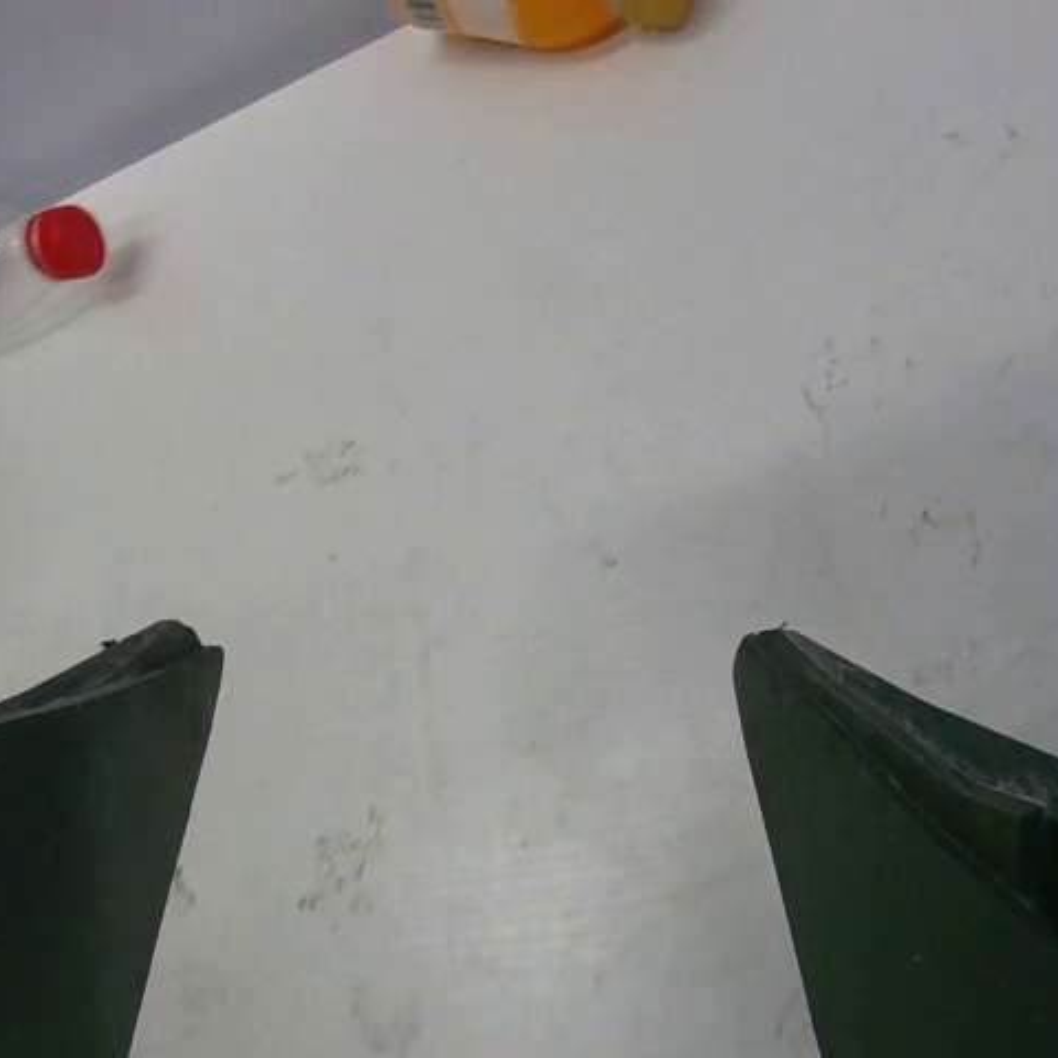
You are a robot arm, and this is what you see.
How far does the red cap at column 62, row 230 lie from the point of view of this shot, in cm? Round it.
Roughly 41 centimetres.
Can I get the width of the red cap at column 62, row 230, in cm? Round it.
Roughly 3 centimetres.
